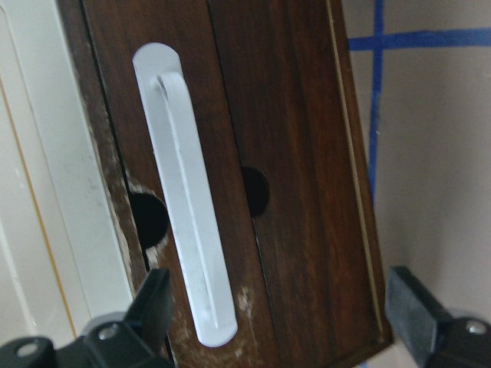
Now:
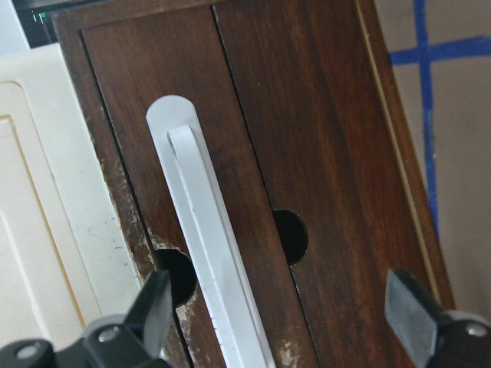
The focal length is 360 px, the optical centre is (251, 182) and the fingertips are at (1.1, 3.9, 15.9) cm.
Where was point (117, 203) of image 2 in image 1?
[98, 142]
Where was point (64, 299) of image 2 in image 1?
[35, 235]
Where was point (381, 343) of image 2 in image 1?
[322, 294]
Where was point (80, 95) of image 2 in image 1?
[67, 28]
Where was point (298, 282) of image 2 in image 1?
[258, 234]
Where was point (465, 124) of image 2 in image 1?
[406, 107]
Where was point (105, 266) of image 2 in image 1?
[79, 204]
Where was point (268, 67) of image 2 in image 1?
[247, 33]
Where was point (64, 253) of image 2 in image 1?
[38, 188]
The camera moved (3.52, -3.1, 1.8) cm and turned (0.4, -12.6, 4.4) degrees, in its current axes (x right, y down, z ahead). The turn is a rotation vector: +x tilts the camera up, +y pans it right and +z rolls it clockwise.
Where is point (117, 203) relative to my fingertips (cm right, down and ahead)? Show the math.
Same point in image 1: (98, 142)
Lens distortion: small
Corrected for the turn = (98, 142) rotated by (-0.4, 12.6, -4.4) degrees = (182, 155)
Parallax in x = 182 - 117 = 65 px
Pixels from centre = 182 - 251 = -69 px
Depth = (focal length * move right - pixels from centre * move ahead) / parallax = (360 * 3.52 - (-69) * 1.8) / 65 = (1267.2 - (-124.2)) / 65 = 1391.4 / 65 = 21.4 cm
Right of the camera = (x - centre x) * depth / focal length = (117 - 251) * 21.4 / 360 = -8.0 cm
Down from the camera = (y - centre y) * depth / focal length = (203 - 182) * 21.4 / 360 = 1.2 cm
From the fingertips = (right, down, depth) - fingertips = (-8.0, 1.2, 21.4) - (1.1, 3.9, 15.9) = (-9.1, -2.7, 5.5) cm
Between the fingers? no
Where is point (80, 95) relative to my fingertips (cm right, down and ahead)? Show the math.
Same point in image 1: (67, 28)
Lens distortion: small
Corrected for the turn = (67, 28) rotated by (-0.4, 12.6, -4.4) degrees = (149, 54)
Parallax in x = 149 - 80 = 69 px
Pixels from centre = 149 - 251 = -102 px
Depth = (focal length * move right - pixels from centre * move ahead) / parallax = (360 * 3.52 - (-102) * 1.8) / 69 = (1267.2 - (-183.6)) / 69 = 1450.8 / 69 = 21.0 cm
Right of the camera = (x - centre x) * depth / focal length = (80 - 251) * 21.0 / 360 = -10.0 cm
Down from the camera = (y - centre y) * depth / focal length = (95 - 182) * 21.0 / 360 = -5.1 cm
From the fingertips = (right, down, depth) - fingertips = (-10.0, -5.1, 21.0) - (1.1, 3.9, 15.9) = (-11.1, -9.0, 5.1) cm
Between the fingers? no
